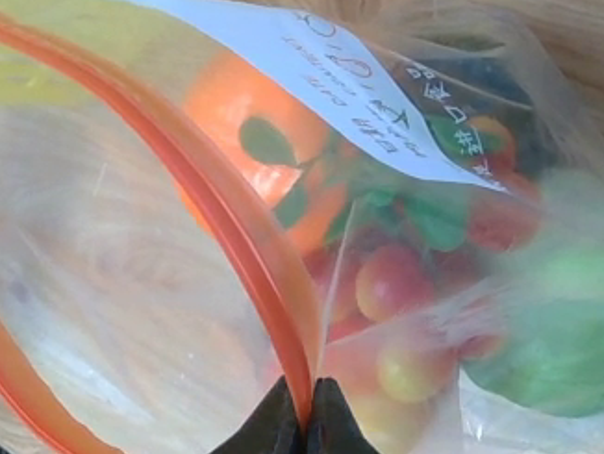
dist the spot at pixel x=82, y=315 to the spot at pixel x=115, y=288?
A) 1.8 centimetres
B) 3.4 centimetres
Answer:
B
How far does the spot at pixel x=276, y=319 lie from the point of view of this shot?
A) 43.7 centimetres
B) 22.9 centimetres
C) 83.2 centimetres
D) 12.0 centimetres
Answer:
D
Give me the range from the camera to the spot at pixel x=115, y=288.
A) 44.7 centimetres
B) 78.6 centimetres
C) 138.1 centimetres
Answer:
A
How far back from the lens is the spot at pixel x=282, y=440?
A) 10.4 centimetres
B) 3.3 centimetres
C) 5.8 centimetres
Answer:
A
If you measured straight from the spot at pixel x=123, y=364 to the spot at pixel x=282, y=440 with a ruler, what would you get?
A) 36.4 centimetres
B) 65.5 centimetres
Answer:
A
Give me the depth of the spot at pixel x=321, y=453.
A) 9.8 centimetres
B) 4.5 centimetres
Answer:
A
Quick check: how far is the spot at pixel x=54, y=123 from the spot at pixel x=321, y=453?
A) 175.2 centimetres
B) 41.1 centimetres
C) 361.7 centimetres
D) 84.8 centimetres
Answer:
B
